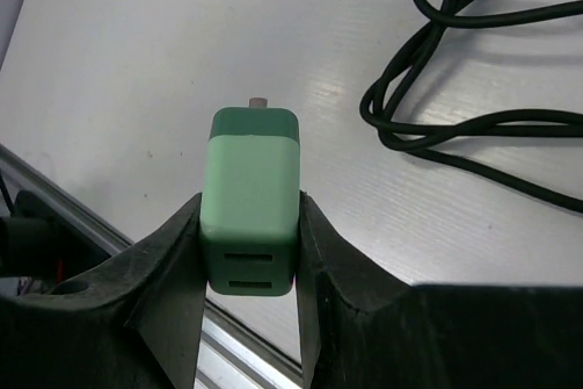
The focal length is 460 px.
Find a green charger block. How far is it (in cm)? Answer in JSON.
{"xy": [253, 167], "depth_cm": 12.4}
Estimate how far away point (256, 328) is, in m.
0.344
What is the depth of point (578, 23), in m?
0.256
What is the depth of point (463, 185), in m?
0.277
